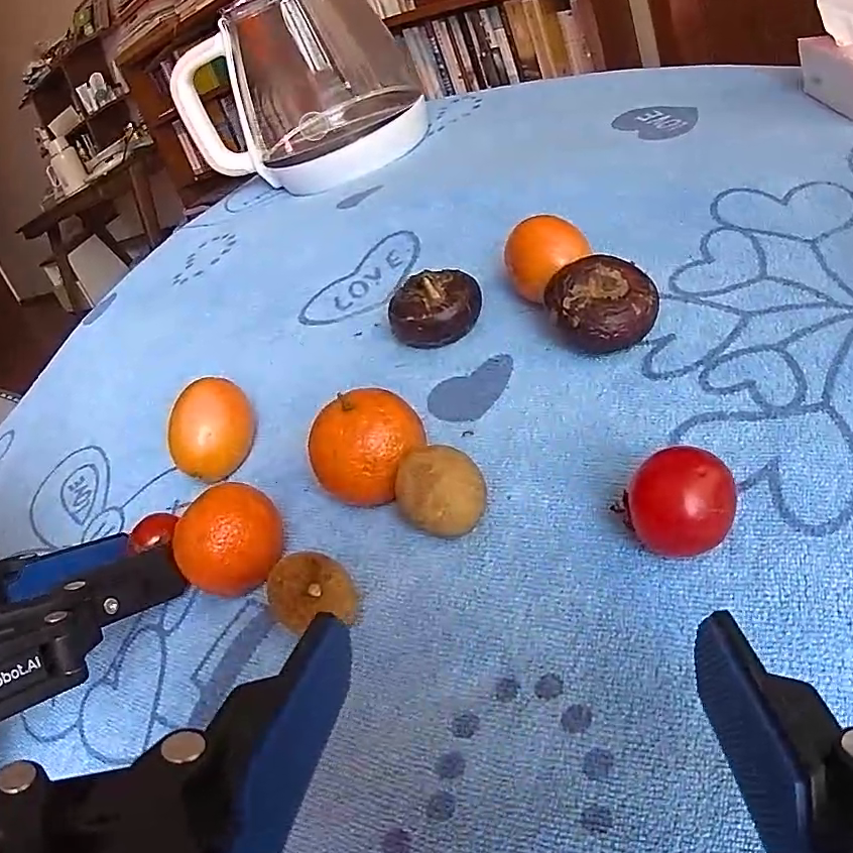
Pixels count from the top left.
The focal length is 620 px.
Operator: If a divider is placed between the smaller orange near [543, 243] and the big orange near [364, 430], on which side of it in the image does the smaller orange near [543, 243] end up, right or left?
Options: left | right
Robot: right
Operator: To grab the smaller orange near [543, 243] from the side while staying clear of the big orange near [364, 430], approach from its left or right side, camera's view?
Options: left | right
Robot: right
